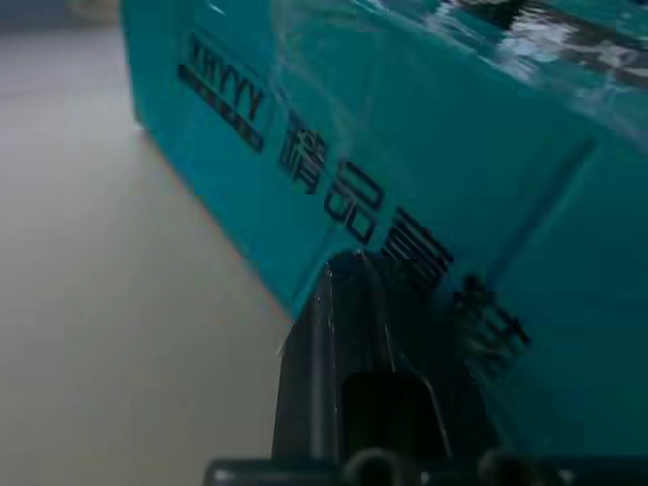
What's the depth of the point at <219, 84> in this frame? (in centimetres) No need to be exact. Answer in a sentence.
Relative to the camera, the point at <219, 84> sits at a depth of 13 centimetres.
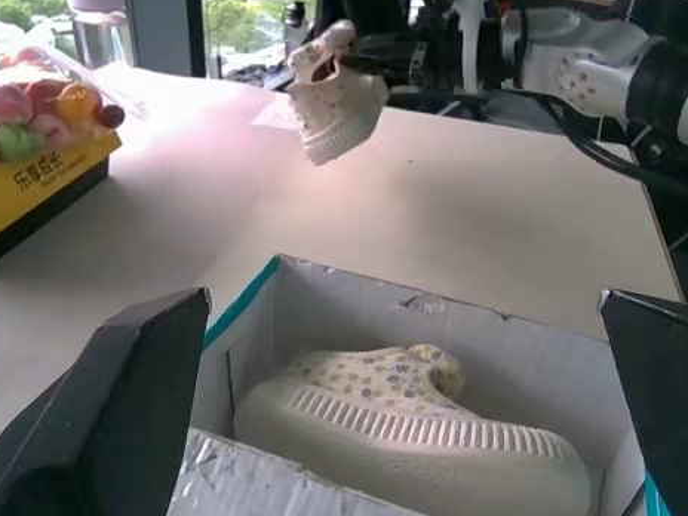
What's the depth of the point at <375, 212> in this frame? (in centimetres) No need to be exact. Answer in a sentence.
Relative to the camera, the point at <375, 212> sits at a depth of 52 centimetres.
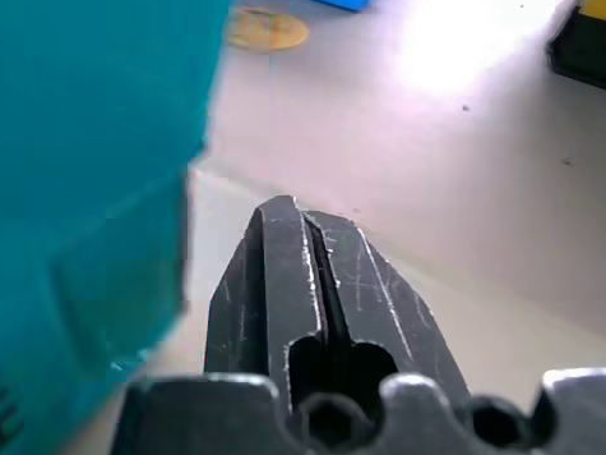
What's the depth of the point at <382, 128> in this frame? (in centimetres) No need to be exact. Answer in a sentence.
Relative to the camera, the point at <382, 128> sits at a depth of 22 centimetres.
